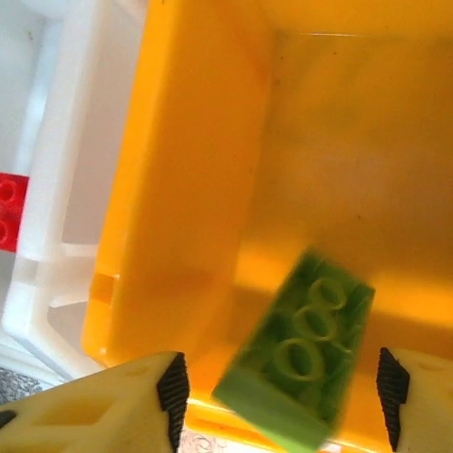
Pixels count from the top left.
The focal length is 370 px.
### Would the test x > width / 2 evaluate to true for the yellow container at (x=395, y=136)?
Yes

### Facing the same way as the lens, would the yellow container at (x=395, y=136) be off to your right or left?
Right

